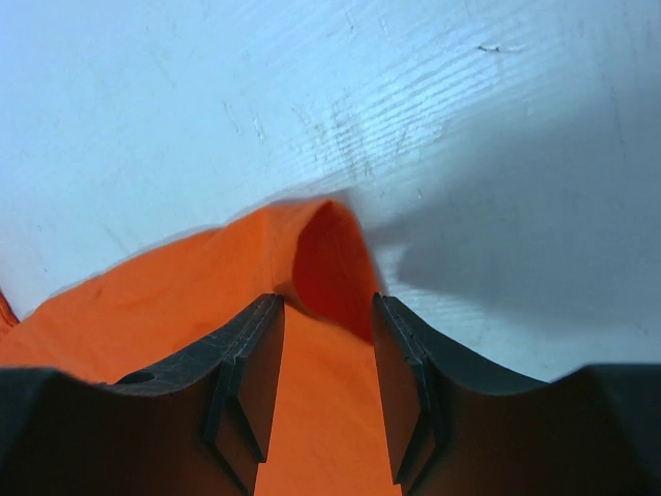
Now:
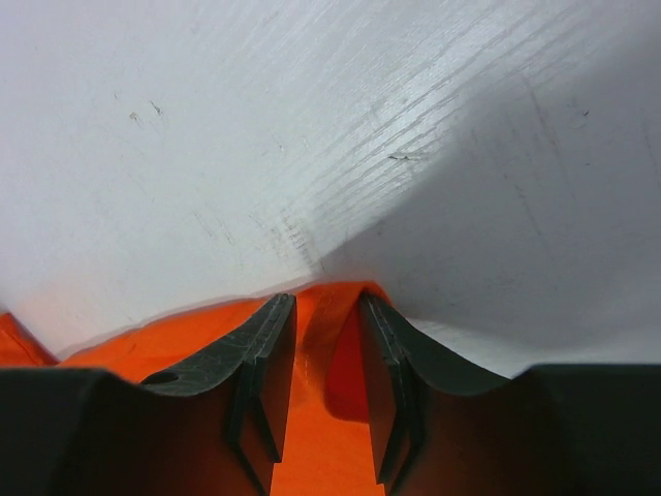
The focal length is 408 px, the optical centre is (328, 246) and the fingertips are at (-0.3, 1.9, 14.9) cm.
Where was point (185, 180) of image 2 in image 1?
[223, 62]
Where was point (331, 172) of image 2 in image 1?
[405, 61]
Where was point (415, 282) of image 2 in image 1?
[468, 193]
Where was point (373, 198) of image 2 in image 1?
[445, 95]
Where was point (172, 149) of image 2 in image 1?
[217, 22]
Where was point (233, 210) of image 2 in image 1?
[275, 101]
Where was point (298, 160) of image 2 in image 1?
[370, 45]
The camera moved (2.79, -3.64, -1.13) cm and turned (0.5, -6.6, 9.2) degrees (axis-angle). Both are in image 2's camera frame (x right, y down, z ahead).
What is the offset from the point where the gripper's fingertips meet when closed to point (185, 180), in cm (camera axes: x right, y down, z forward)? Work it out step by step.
Match in image 1: (223, 62)
Lens distortion: small
Without the rotation = (223, 62) rotated by (-0.5, 6.6, -9.2) degrees = (245, 86)
Disparity in y = 86 - 180 = -94 px
Pixels from centre = 86 - 246 = -160 px
Depth = (focal length × move down - pixels from centre × move ahead) / disparity = (408 × (-3.64) - (-160) × (-1.13)) / (-94) = (-1485.12 - 180.8) / (-94) = -1665.92 / (-94) = 17.7 cm
Right of the camera = (x - centre x) × depth / focal length = (185 - 328) × 17.7 / 408 = -6.2 cm
Down from the camera = (y - centre y) × depth / focal length = (180 - 246) × 17.7 / 408 = -2.9 cm
From the fingertips = (right, down, depth) - fingertips = (-6.2, -2.9, 17.7) - (-0.3, 1.9, 14.9) = (-5.9, -4.8, 2.8) cm
Would the fingertips close on that exact spot? no
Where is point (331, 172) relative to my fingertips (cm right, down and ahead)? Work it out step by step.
Match in image 1: (405, 61)
Lens distortion: small
Without the rotation = (405, 61) rotated by (-0.5, 6.6, -9.2) degrees = (423, 47)
Disparity in y = 47 - 172 = -125 px
Pixels from centre = 47 - 246 = -199 px
Depth = (focal length × move down - pixels from centre × move ahead) / disparity = (408 × (-3.64) - (-199) × (-1.13)) / (-125) = (-1485.12 - 224.87) / (-125) = -1709.99 / (-125) = 13.7 cm
Right of the camera = (x - centre x) × depth / focal length = (331 - 328) × 13.7 / 408 = 0.1 cm
Down from the camera = (y - centre y) × depth / focal length = (172 - 246) × 13.7 / 408 = -2.5 cm
From the fingertips = (right, down, depth) - fingertips = (0.1, -2.5, 13.7) - (-0.3, 1.9, 14.9) = (0.4, -4.4, -1.2) cm
Would the fingertips close on that exact spot? no
